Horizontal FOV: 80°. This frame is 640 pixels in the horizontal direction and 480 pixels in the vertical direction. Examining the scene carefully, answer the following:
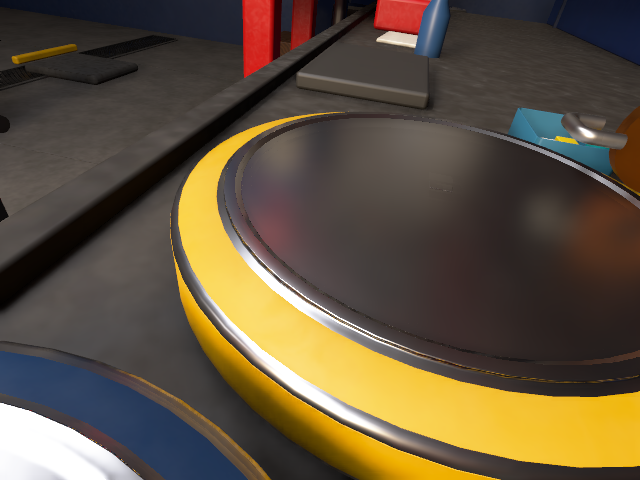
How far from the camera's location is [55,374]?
18.9cm

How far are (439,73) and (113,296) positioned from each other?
1.214m

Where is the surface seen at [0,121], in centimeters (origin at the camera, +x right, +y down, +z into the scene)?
(-222.9, -82.7, 265.0)

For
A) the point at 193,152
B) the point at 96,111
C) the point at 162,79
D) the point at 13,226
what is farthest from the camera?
the point at 162,79

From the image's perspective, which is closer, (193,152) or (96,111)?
(193,152)

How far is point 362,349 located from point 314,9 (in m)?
3.850

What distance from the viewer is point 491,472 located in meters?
0.187

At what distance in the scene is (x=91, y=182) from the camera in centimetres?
43.9

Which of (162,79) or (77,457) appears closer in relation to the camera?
(77,457)

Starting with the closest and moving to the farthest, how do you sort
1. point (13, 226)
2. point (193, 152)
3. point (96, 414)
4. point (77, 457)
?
point (77, 457), point (96, 414), point (13, 226), point (193, 152)

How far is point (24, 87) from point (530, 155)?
14.407ft

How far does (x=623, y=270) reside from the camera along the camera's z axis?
12.10 inches

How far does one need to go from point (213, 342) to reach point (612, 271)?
0.314 metres

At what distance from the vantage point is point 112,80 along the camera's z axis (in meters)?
3.880

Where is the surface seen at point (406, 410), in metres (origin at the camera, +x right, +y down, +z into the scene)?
(0.046, 0.090, 0.201)

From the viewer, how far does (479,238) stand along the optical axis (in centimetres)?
32.4

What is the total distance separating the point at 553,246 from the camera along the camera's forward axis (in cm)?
32.5

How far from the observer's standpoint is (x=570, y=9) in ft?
9.061

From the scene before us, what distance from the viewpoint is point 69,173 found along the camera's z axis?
234.6 centimetres

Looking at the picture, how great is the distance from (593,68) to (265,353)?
2.006 m

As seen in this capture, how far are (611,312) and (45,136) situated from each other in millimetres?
3366

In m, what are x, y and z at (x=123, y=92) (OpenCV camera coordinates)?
(-1.875, -1.407, 3.624)

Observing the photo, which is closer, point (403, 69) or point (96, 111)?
point (403, 69)
